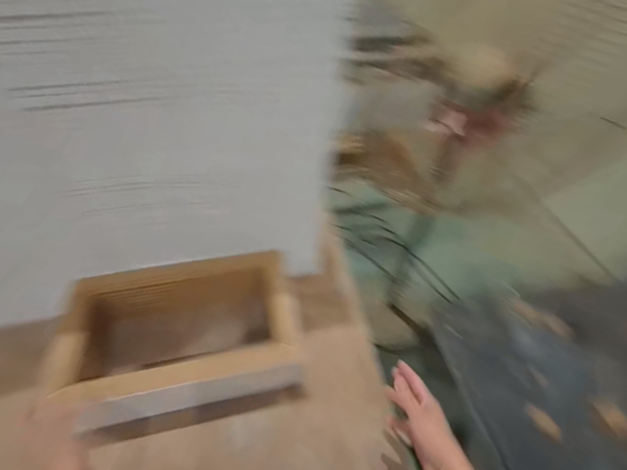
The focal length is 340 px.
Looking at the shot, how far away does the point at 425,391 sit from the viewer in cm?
47.7

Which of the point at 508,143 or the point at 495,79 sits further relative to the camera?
the point at 508,143

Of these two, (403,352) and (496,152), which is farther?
(403,352)

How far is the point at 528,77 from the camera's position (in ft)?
2.322

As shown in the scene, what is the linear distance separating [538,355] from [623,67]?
0.819 meters

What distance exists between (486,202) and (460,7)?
2.700 feet

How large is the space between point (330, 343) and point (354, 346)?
4.9 centimetres

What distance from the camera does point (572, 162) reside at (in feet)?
3.391

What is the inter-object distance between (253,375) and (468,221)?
1048mm

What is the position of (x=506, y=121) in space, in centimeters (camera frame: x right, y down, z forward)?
(44.4, -26.0, 77.5)

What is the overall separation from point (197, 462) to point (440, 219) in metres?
1.191

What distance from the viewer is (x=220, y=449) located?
0.589 m

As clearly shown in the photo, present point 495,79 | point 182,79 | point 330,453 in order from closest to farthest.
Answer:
point 182,79
point 330,453
point 495,79

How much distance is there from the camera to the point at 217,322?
738 mm

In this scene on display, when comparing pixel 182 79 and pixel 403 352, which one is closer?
pixel 182 79

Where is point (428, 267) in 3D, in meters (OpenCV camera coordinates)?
(0.494, 0.141, 1.442)

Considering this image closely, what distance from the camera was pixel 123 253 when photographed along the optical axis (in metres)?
0.685

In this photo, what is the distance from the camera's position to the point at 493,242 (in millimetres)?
1225

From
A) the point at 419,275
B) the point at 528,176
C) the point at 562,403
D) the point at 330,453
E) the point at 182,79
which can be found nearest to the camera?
the point at 182,79

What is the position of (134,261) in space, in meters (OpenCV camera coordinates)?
(-0.374, 0.055, 0.704)

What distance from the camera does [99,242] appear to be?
659mm

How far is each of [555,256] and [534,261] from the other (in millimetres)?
65

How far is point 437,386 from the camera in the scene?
1.344 meters
